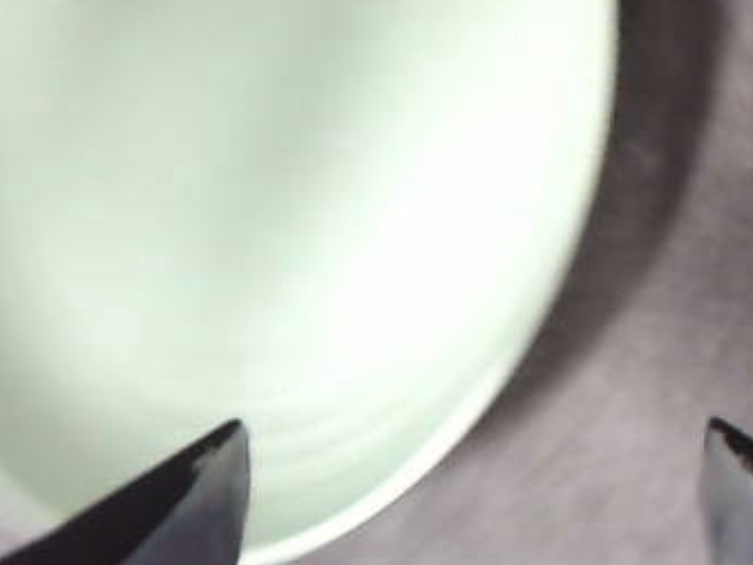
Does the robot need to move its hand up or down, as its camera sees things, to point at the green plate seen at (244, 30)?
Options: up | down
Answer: up
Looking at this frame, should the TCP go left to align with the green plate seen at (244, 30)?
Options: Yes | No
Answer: Yes
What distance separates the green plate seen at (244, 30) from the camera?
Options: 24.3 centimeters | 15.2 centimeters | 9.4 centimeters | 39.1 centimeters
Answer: 24.3 centimeters
